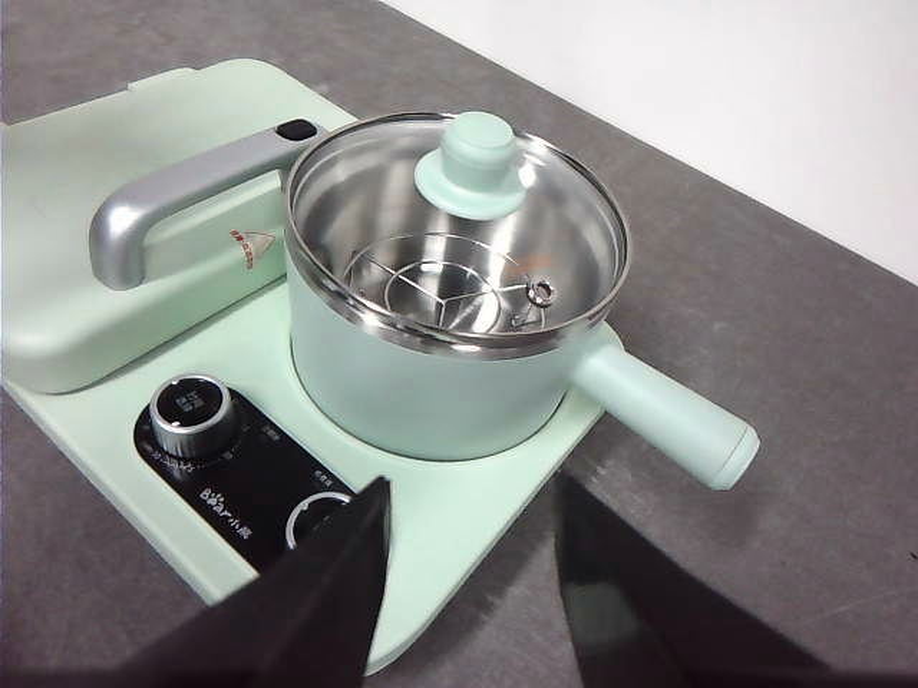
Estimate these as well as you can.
How far should the hand move laterally to line up with the lid at (459,214), in inches? Answer: 0.2 left
Estimate how far from the lens the lid at (459,214) is. Give it in inches. Digits only. Answer: 10.6
